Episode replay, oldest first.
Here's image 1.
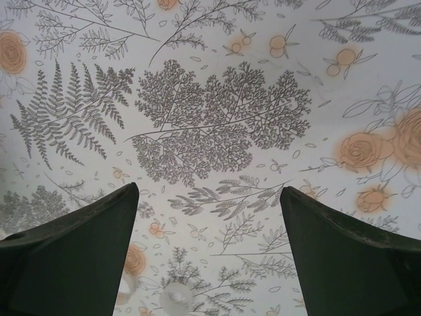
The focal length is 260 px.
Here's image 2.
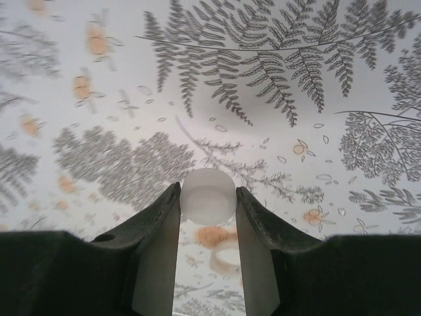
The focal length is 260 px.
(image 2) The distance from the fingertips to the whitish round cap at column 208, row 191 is 1.2 cm.
